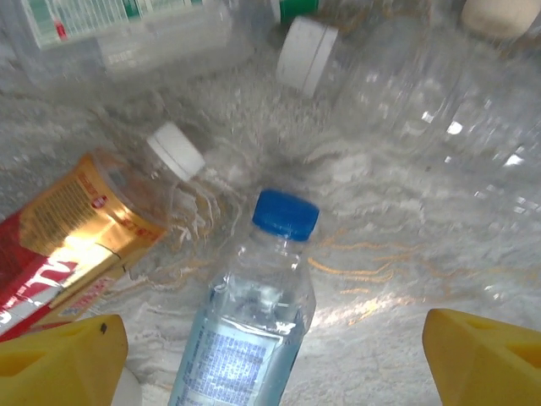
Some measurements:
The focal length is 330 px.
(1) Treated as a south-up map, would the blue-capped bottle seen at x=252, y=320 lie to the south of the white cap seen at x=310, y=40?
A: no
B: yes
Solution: A: no
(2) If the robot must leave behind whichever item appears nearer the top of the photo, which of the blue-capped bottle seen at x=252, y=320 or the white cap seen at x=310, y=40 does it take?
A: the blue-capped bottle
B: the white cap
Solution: A: the blue-capped bottle
